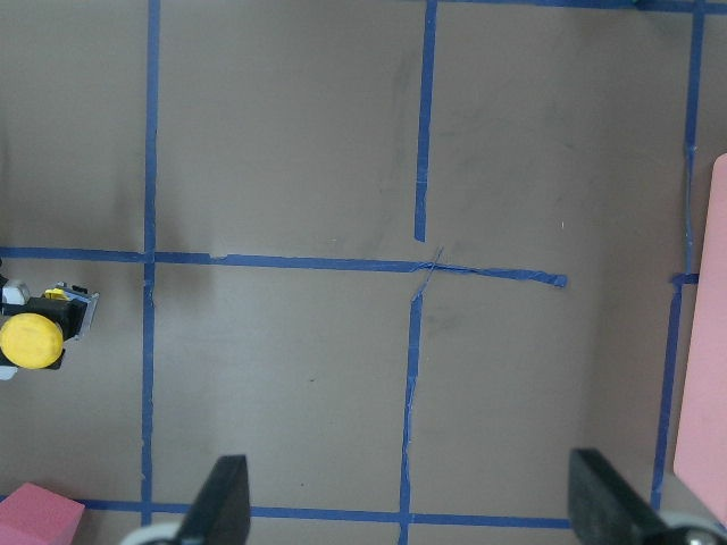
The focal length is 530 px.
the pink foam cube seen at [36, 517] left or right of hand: Left.
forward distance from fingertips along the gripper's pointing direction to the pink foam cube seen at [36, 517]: 0.28 m.
